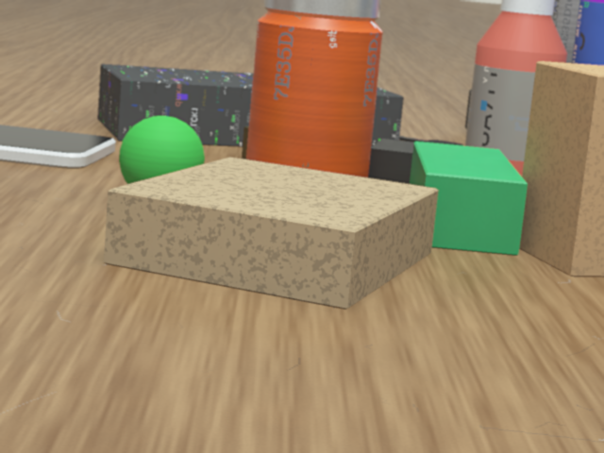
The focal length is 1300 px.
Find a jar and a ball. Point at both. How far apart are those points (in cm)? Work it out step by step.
Jar: pixel (315, 85), depth ≈ 62.1 cm
Ball: pixel (159, 149), depth ≈ 58.8 cm
Difference in the image plane ≈ 7.8 cm
Depth difference = 62.1 − 58.8 = 3.3 cm
Distance = √(difference in the image plane² + depth difference²) = √(7.8² + 3.3²) = 8.5 cm
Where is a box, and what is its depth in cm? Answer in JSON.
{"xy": [472, 197], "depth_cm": 55.8}
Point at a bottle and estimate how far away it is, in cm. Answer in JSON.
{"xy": [511, 75], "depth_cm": 73.6}
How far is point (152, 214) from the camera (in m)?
0.472
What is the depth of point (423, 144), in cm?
64.2
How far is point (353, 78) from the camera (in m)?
0.626
